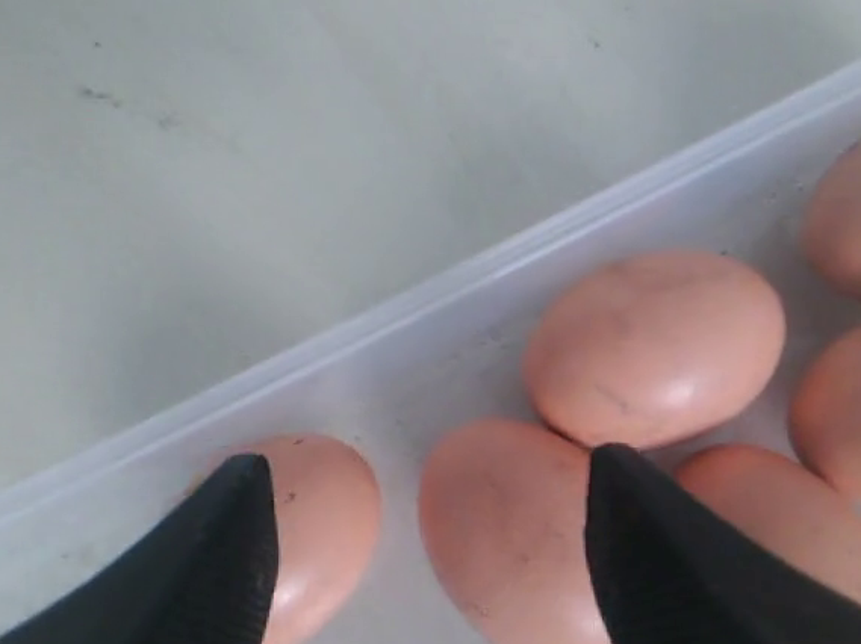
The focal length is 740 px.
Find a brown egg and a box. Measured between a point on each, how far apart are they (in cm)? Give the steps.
Brown egg: pixel (662, 345), depth ~ 15.1 cm
Box: pixel (427, 363), depth ~ 20.3 cm
Gap in the image plane ~ 4.8 cm
Depth gap = 20.3 - 15.1 = 5.2 cm
Total distance = sqrt(gap in the image plane**2 + depth gap**2) = sqrt(4.8**2 + 5.2**2) = 7.1 cm
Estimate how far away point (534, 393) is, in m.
0.165
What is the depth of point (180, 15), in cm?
23.3
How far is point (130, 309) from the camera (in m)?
0.214
